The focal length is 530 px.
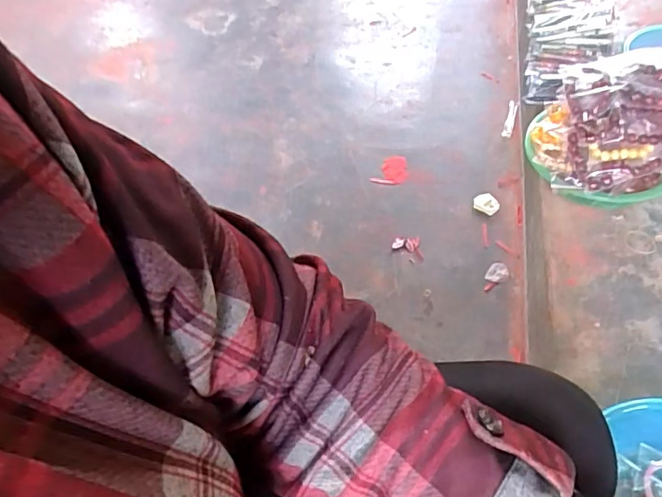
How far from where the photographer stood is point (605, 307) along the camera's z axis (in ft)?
2.134

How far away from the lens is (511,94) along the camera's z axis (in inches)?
48.89

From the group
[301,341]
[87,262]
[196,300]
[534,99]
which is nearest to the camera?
[87,262]

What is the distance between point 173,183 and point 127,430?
10.2 centimetres

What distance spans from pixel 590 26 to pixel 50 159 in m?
0.986

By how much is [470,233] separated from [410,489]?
79.8cm

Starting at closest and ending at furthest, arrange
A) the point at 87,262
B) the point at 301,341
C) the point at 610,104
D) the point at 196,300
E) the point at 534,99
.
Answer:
1. the point at 87,262
2. the point at 196,300
3. the point at 301,341
4. the point at 610,104
5. the point at 534,99

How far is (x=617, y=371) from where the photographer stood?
0.602m

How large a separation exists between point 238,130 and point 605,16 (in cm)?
89.1

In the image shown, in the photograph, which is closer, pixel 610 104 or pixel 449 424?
pixel 449 424

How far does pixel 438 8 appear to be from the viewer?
1.558 meters

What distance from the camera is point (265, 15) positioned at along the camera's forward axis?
5.823ft

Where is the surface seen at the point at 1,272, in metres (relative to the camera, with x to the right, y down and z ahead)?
(-0.099, 0.007, 0.187)

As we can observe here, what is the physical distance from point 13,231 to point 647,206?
2.630 ft

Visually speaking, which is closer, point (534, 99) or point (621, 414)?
point (621, 414)

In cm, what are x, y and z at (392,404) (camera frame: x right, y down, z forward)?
(3.5, 8.4, 28.7)

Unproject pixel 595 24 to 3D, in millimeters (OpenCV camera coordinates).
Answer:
(482, -409, 896)

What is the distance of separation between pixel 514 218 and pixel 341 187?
36.6 centimetres

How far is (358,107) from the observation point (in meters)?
1.369

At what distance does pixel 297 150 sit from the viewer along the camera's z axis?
1.268 metres

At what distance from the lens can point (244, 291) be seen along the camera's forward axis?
0.846ft

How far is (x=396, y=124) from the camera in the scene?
50.31 inches

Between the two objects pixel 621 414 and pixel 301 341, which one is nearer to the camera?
pixel 301 341
